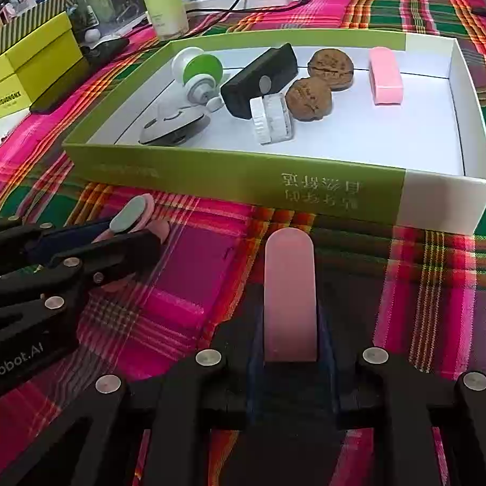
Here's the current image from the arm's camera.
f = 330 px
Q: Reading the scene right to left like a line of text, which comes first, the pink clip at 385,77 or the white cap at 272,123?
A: the pink clip
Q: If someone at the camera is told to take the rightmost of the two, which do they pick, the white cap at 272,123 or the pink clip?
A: the pink clip
